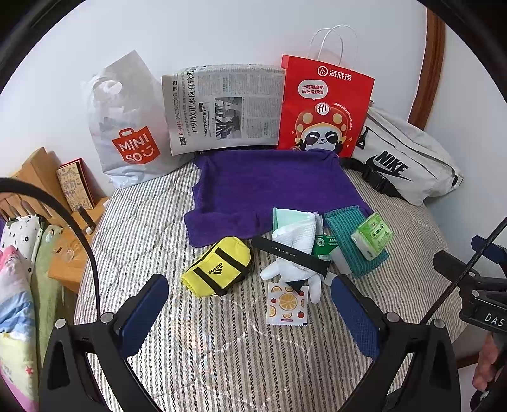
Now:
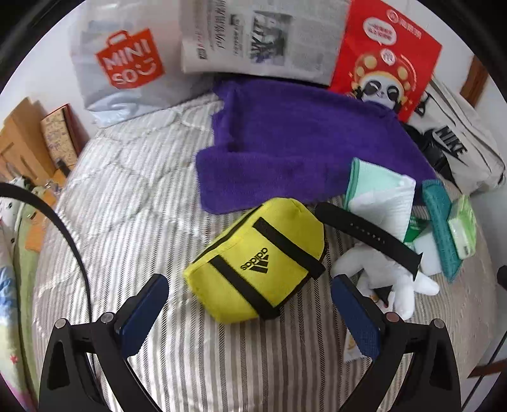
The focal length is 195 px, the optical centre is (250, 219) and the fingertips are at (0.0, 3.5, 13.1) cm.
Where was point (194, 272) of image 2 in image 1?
[186, 276]
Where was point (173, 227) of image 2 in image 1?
[175, 255]
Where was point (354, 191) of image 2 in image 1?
[276, 227]
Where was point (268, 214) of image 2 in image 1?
[222, 245]
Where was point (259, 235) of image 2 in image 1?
[218, 256]
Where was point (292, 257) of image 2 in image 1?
[233, 266]
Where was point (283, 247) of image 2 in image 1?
[229, 261]
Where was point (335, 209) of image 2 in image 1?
[262, 239]
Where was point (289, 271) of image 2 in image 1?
[231, 272]
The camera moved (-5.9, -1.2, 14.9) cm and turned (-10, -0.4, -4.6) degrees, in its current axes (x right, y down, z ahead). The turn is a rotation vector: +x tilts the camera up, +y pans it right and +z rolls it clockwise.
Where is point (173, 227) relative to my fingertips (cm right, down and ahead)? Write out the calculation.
Same point in image 1: (175, 255)
Lens distortion: too large to triangulate
Depth ≈ 17.5 cm
Right of the camera ≈ -7.3 cm
Down from the camera ≈ 0.7 cm
Offset = (right, down, depth) − fingertips = (-7.3, 0.7, 17.5) − (0.0, 3.5, 13.1) = (-7.3, -2.8, 4.4) cm
Between the fingers? no
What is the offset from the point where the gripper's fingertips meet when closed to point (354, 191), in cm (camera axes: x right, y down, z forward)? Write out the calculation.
Same point in image 1: (276, 227)
Lens distortion: too large to triangulate
Depth ≈ 17.3 cm
Right of the camera ≈ 10.3 cm
Down from the camera ≈ -2.8 cm
Offset = (right, down, depth) − fingertips = (10.3, -2.8, 17.3) − (0.0, 3.5, 13.1) = (10.3, -6.3, 4.2) cm
Between the fingers? no
